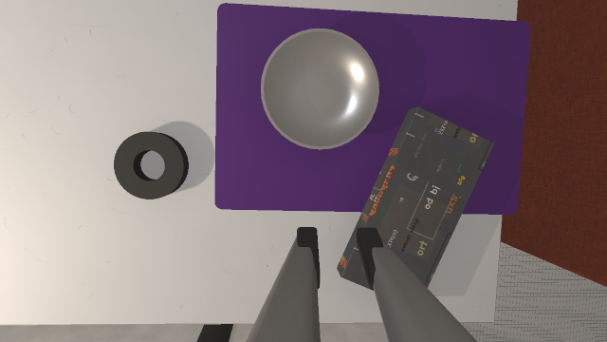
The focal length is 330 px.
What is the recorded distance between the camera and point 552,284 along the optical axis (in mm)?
1129

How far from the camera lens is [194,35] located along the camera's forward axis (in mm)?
356

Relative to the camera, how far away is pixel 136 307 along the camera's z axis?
1.219 ft

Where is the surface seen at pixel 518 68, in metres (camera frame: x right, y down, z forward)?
(0.247, -0.117, 0.382)

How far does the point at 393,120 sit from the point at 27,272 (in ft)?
1.431

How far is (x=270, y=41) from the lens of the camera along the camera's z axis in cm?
36.1

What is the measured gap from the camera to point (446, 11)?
0.372 m

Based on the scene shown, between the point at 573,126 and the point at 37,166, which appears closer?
the point at 37,166

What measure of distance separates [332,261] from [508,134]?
0.253 m

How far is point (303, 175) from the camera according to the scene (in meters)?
0.374

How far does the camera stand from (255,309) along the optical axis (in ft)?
1.250

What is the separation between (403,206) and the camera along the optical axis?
354 mm

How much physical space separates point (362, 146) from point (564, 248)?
53.7cm

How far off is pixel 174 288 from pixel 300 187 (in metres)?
0.181

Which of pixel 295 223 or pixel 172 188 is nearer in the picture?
pixel 172 188

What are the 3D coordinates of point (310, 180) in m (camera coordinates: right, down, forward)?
(0.008, 0.011, 0.375)

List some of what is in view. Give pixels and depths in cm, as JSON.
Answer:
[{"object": "box", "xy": [419, 194], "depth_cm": 35.5}, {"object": "bowl", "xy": [320, 88], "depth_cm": 36.4}]

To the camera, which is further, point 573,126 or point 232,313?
point 573,126
